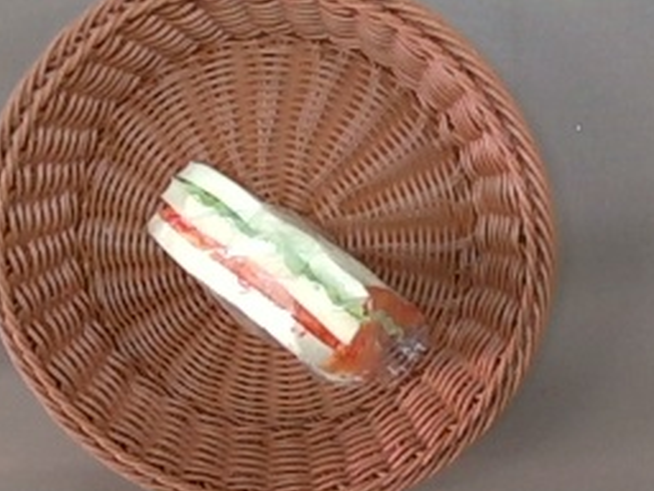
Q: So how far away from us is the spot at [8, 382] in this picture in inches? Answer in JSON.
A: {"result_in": 23.6}
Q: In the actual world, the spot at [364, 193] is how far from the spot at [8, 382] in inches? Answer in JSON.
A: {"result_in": 9.5}
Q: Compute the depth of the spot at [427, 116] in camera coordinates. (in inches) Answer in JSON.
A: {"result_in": 21.2}
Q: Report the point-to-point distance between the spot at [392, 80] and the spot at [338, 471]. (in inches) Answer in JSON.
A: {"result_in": 8.5}
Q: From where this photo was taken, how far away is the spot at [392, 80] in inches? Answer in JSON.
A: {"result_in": 21.1}
